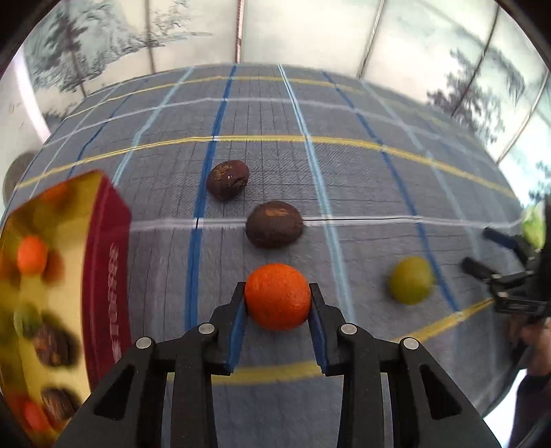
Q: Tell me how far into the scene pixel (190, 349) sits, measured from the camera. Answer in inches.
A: About 2.5 in.
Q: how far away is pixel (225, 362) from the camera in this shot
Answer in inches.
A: About 2.5 in.
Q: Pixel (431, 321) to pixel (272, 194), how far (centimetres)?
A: About 17.7 cm.
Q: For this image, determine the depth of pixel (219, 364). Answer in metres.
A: About 0.064 m.
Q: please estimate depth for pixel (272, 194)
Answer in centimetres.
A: About 17.7 cm.
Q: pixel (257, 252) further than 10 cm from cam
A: Yes.
